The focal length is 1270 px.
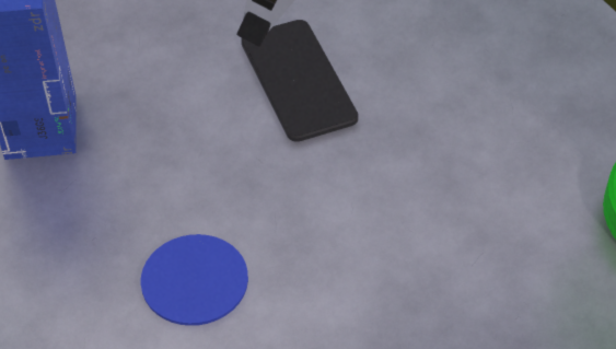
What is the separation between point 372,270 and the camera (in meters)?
1.101

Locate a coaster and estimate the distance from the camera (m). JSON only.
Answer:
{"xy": [194, 279], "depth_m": 1.092}

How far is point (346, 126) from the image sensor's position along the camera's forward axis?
120.2 cm

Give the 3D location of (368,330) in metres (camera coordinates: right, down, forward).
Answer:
(0.050, 0.131, 1.063)

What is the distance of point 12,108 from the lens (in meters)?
1.131

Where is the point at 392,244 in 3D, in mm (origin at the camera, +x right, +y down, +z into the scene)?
(74, 62, 1119)

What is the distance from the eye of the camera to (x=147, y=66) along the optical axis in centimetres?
125.8

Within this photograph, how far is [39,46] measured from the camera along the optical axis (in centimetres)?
107.6

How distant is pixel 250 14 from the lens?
28.83 inches

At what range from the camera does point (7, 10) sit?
104.1cm

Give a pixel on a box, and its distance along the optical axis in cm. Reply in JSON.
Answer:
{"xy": [20, 53], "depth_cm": 107.9}

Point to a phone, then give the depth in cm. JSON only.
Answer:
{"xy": [300, 82], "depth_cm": 123.1}

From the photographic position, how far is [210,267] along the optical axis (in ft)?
3.609

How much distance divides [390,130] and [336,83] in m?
0.074
